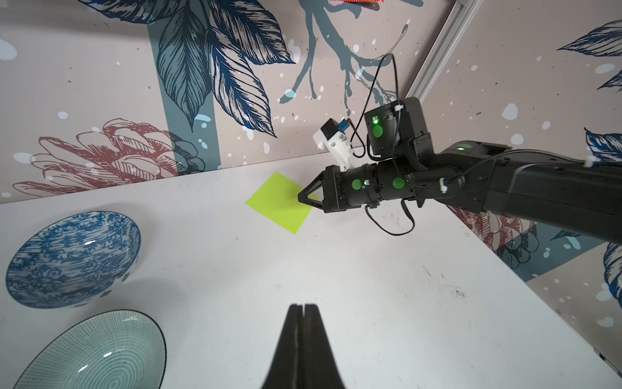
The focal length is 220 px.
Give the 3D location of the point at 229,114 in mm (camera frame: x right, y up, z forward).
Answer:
(-160, 146, 449)

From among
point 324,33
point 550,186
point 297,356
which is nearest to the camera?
point 297,356

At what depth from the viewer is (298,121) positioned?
0.557 metres

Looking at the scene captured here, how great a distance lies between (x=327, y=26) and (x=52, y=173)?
0.538 meters

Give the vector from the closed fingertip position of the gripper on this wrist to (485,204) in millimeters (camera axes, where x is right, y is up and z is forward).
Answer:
(185, 36, 132)

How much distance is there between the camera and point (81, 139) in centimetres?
34.5

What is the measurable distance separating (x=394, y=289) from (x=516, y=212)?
0.783ft

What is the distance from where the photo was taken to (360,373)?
0.297m

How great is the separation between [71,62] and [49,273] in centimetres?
25.5

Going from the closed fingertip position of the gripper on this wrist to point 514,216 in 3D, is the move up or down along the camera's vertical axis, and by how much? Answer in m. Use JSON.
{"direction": "up", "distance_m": 0.026}

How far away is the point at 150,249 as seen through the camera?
1.102 feet

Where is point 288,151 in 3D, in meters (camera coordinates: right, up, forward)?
(-0.051, 0.098, 0.587)

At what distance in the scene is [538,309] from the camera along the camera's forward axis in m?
0.443

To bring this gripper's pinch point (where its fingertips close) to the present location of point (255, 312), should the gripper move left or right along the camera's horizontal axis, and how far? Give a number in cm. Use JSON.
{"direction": "left", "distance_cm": 7.4}

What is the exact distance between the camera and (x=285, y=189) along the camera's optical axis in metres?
0.491

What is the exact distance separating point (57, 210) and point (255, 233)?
304 millimetres

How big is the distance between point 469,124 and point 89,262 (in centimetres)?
82.0

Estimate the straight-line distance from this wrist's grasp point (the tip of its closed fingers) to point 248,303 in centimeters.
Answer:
26.2

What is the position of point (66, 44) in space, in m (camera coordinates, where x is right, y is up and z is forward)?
(-0.305, 0.174, 0.276)

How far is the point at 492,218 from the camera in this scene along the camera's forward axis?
579 mm

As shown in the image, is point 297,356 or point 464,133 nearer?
point 297,356

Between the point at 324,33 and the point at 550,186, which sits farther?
the point at 324,33

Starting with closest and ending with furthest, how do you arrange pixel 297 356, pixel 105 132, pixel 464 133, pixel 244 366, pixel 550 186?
pixel 297 356, pixel 550 186, pixel 244 366, pixel 105 132, pixel 464 133

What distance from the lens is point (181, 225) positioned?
37.4cm

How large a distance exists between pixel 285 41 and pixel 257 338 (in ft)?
1.540

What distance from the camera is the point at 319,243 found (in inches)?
16.50

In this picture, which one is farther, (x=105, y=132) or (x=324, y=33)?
(x=324, y=33)
